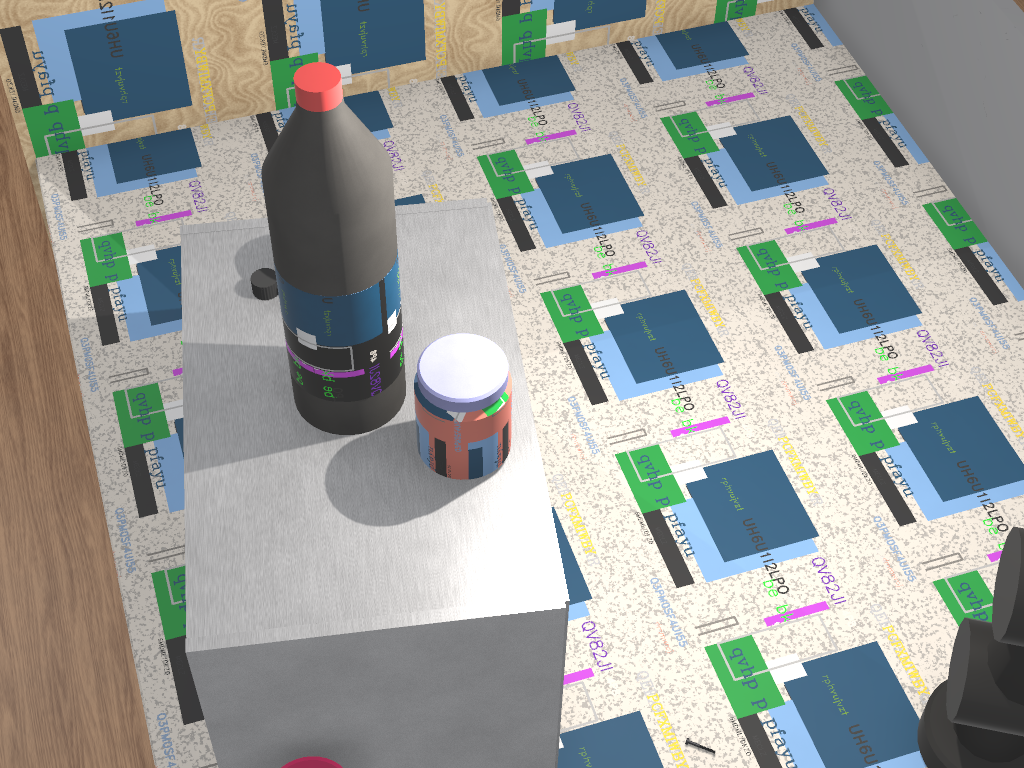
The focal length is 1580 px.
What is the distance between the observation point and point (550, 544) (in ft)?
3.771

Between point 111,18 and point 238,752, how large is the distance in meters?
0.859

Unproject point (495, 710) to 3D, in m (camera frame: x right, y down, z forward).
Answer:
(-0.013, 0.251, 1.214)

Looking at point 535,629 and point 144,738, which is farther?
point 144,738

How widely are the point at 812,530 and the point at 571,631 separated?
25.3 centimetres

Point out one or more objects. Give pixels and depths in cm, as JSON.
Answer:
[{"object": "cap", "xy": [264, 284], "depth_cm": 129.3}, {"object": "bottle", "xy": [336, 260], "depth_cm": 106.8}]

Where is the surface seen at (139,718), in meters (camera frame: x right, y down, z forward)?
(-0.556, 0.500, 2.360)

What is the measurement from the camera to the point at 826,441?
154.5 cm

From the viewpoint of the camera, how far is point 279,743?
1.204 m

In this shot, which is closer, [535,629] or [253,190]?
[535,629]

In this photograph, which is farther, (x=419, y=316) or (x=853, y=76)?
(x=853, y=76)

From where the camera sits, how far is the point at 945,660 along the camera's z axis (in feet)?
4.556

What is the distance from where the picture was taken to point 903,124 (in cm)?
184.8

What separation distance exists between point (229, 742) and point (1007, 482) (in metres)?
0.781

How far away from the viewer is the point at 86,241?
5.615ft

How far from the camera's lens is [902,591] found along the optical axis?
1.434m

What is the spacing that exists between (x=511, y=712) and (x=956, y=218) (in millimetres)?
845

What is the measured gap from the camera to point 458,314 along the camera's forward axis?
1.295 metres
